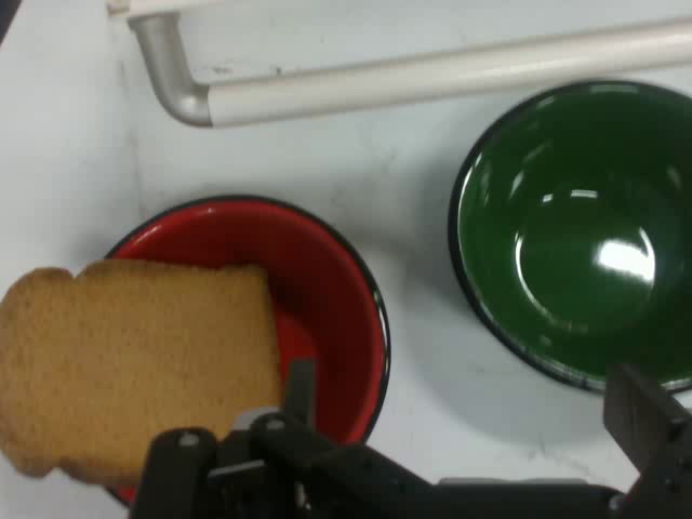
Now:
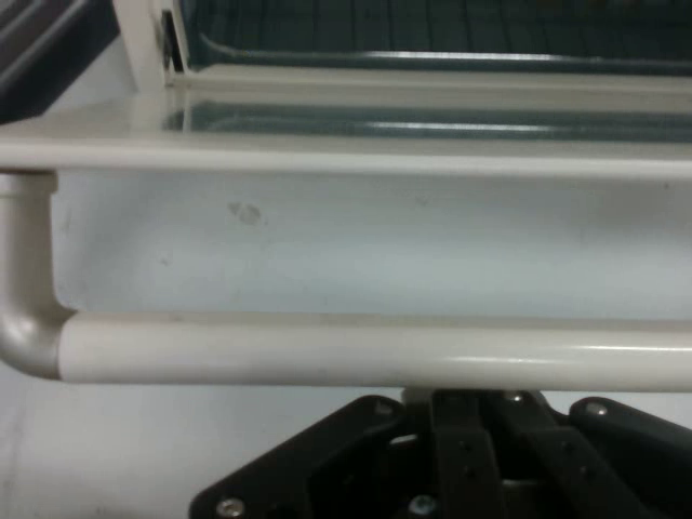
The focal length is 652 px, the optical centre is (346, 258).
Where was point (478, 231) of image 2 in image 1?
out of view
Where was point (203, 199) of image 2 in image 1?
out of view
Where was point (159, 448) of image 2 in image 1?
[238, 135]
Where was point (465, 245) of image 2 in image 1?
out of view
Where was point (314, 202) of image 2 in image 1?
out of view
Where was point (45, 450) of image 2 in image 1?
[156, 147]
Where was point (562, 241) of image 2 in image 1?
out of view
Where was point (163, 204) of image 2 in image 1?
out of view
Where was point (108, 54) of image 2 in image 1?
out of view
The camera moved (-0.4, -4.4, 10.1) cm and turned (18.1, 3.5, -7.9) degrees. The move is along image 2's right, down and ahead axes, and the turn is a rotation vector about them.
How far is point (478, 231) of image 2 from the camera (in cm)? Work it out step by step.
Match in image 1: out of view, so can't triangulate
Estimated depth ~ 36.7 cm
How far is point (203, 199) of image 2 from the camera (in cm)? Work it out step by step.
Match in image 1: out of view, so can't triangulate
Estimated depth ~ 37.6 cm
